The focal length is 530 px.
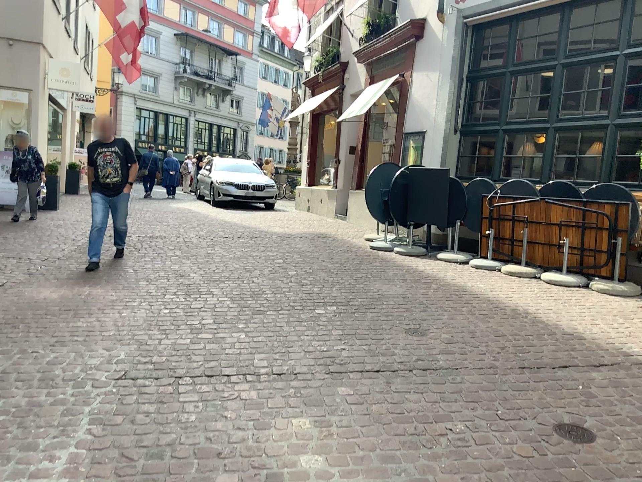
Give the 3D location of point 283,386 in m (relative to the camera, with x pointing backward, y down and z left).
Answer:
(-2.94, 0.80, 0.18)

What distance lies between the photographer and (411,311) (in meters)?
4.45

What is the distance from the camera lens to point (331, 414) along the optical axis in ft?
8.69

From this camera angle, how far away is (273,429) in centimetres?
249

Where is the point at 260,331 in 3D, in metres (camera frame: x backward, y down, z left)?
(-3.83, 0.65, 0.40)

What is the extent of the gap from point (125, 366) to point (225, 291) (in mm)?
1790

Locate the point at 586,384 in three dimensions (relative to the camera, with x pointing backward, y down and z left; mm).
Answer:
(-3074, 821, -1560)

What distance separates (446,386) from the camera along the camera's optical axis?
2.99 m

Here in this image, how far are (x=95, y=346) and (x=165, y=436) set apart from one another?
4.16ft

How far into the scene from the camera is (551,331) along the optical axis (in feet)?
13.1

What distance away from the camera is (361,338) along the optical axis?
374cm

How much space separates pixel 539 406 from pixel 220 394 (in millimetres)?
1665

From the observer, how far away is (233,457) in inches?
89.1

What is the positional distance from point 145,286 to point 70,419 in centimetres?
244

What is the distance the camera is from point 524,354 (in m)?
3.53

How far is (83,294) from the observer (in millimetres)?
4570

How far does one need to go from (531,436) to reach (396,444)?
64 centimetres
